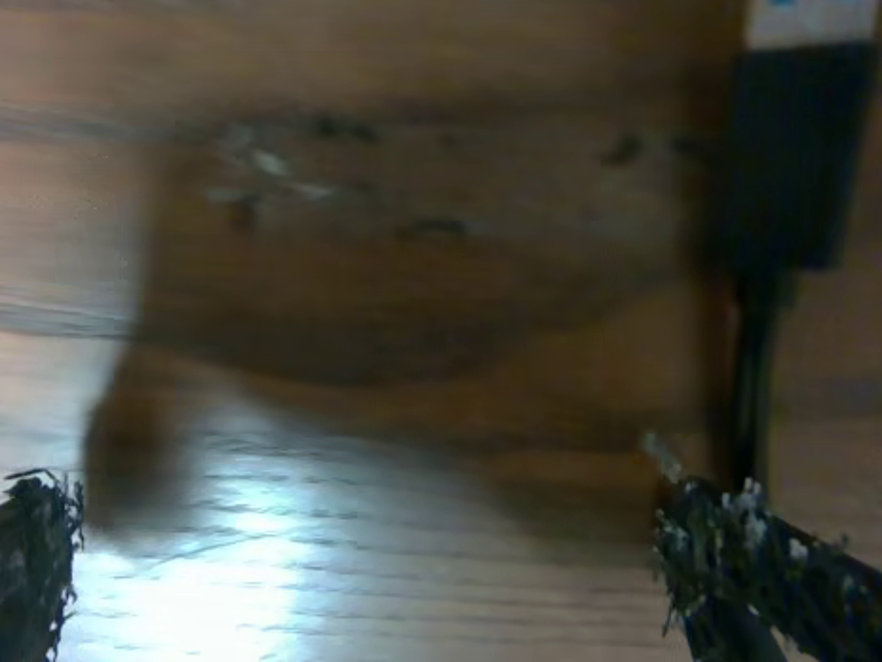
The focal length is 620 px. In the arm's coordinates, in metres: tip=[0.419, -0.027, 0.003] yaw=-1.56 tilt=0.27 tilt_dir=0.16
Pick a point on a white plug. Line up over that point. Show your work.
White plug: pixel (810, 12)
Spot straight below the gripper: (353, 515)
Offset right in the image ≈ 0.063 m
Offset up in the image ≈ 0.077 m
Image right, in the arm's axes = (cos(yaw), sin(yaw)) = (cos(-1.56), sin(-1.56)) = (0.011, -1.000)
Image up, in the arm's axes = (-sin(yaw), cos(yaw)) = (1.000, 0.011)
Move = offset right × image right + offset up × image up = 0.063 × (0.011, -1.000) + 0.077 × (1.000, 0.011) = (0.078, -0.062) m
Goal = tip + move = (0.419, -0.027) + (0.078, -0.062) = (0.497, -0.089) m
Distance to move = √(0.078² + (-0.062)²) = 0.100 m
Lined up before the move (within 0.02 m)? 0.100 ≥ 0.02, so no
